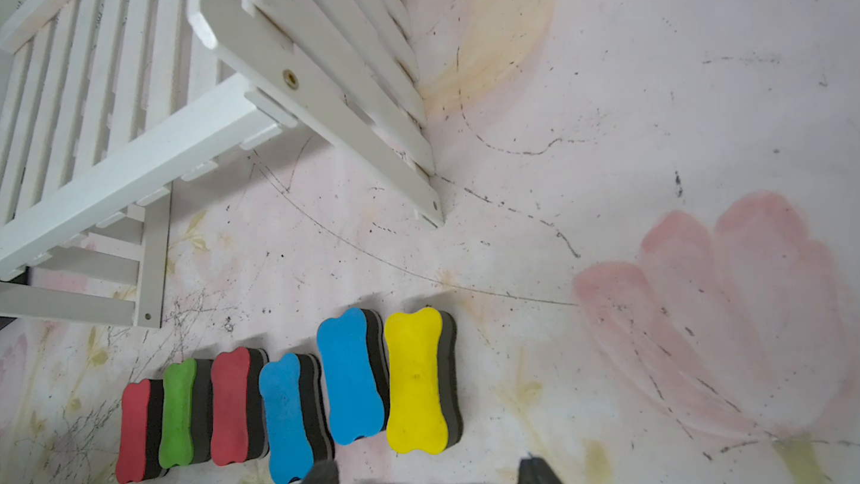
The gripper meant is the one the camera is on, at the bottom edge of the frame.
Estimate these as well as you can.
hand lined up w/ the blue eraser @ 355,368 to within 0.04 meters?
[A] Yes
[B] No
B
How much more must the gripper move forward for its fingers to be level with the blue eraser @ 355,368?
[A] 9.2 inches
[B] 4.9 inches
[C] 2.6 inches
B
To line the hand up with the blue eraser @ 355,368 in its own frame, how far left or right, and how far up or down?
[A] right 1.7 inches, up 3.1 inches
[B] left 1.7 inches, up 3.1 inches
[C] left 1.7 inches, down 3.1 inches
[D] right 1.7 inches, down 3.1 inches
C
